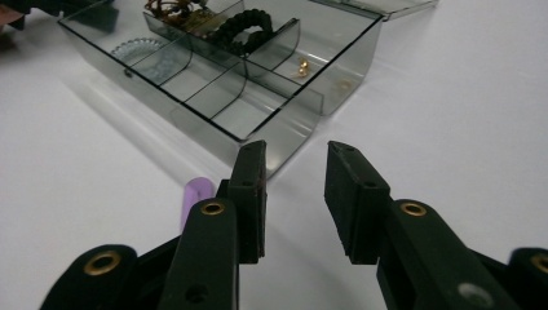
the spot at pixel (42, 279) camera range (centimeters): 13
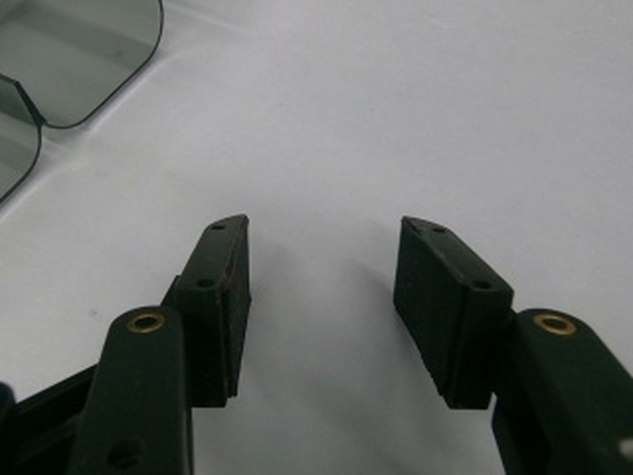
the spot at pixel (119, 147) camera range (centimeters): 13
